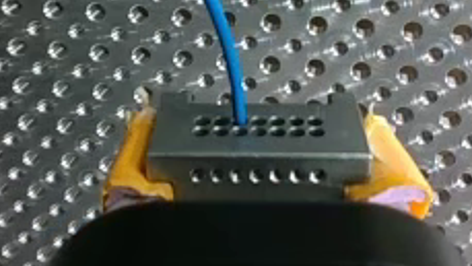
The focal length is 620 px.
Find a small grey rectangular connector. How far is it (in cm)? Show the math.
Location: (291, 157)
Endpoints: (151, 146), (367, 146)
Apparent size = 367 - 151 = 216 px
True size ≈ 4.0 cm
Depth = focal length · true size / apparent size = 620 · 4.0 / 216 = 11.5 cm
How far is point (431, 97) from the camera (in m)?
0.27
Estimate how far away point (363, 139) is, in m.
0.12
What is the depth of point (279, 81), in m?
0.28
